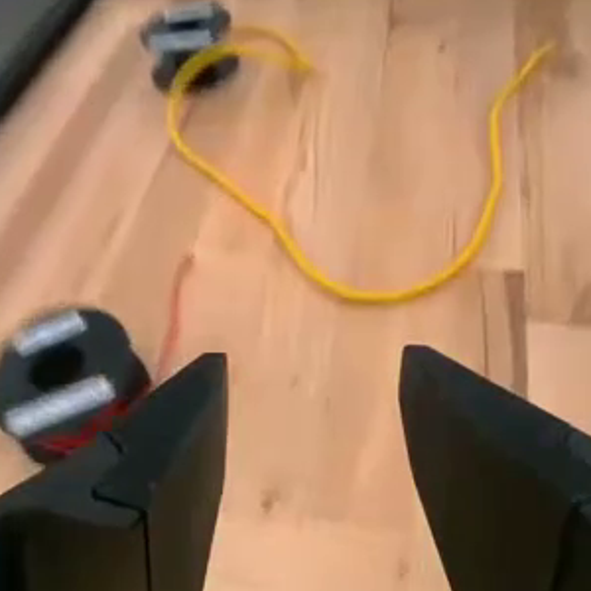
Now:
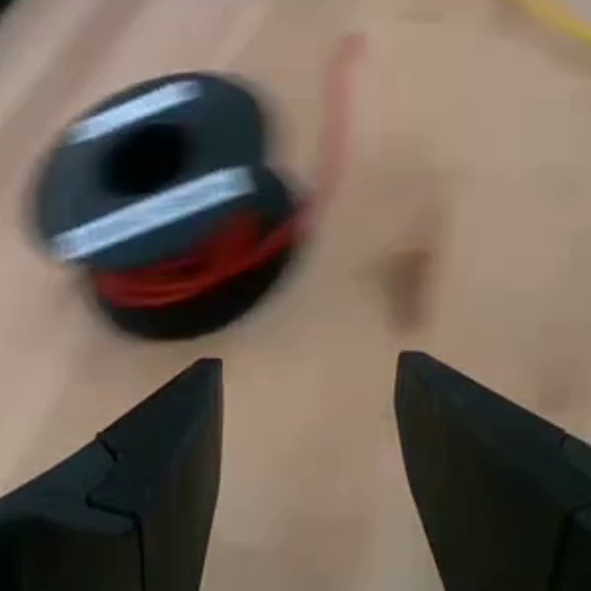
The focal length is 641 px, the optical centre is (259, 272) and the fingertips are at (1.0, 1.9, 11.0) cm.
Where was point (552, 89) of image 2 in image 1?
[296, 309]
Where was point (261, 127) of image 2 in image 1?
[124, 349]
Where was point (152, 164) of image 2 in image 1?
[61, 366]
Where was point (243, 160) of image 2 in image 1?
[115, 368]
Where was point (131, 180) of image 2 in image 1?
[47, 377]
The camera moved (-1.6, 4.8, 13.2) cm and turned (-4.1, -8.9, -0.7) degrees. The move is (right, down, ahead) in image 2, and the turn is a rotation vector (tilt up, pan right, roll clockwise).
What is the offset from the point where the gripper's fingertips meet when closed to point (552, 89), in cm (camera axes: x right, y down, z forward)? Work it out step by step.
Same point in image 1: (296, 309)
Lens distortion: small
Without the rotation = (296, 309) rotated by (4.1, 8.9, 0.7) degrees = (397, 264)
Parallax in y = 264 - 89 = 175 px
Pixels from centre = 264 - 272 = -8 px
Depth = (focal length * move down - pixels from centre * move ahead) / parallax = (641 * 4.8 - (-8) * 13.2) / 175 = (3076.8 - (-105.6)) / 175 = 3182.4 / 175 = 18.2 cm
Right of the camera = (x - centre x) * depth / focal length = (552 - 259) * 18.2 / 641 = 8.3 cm
Down from the camera = (y - centre y) * depth / focal length = (89 - 272) * 18.2 / 641 = -5.2 cm
Offset = (right, down, depth) - fingertips = (8.3, -5.2, 18.2) - (1.0, 1.9, 11.0) = (7.3, -7.1, 7.2) cm
Would closing now pinch that exact spot? no
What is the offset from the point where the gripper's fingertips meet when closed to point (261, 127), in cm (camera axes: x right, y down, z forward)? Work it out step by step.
Same point in image 1: (124, 349)
Lens distortion: small
Without the rotation = (124, 349) rotated by (4.1, 8.9, 0.7) degrees = (225, 301)
Parallax in y = 301 - 127 = 174 px
Pixels from centre = 301 - 272 = 29 px
Depth = (focal length * move down - pixels from centre * move ahead) / parallax = (641 * 4.8 - 29 * 13.2) / 174 = (3076.8 - 382.8) / 174 = 2694 / 174 = 15.5 cm
Right of the camera = (x - centre x) * depth / focal length = (261 - 259) * 15.5 / 641 = 0.0 cm
Down from the camera = (y - centre y) * depth / focal length = (127 - 272) * 15.5 / 641 = -3.5 cm
Offset = (right, down, depth) - fingertips = (0.0, -3.5, 15.5) - (1.0, 1.9, 11.0) = (-1.0, -5.4, 4.5) cm
Would closing now pinch that exact spot? no
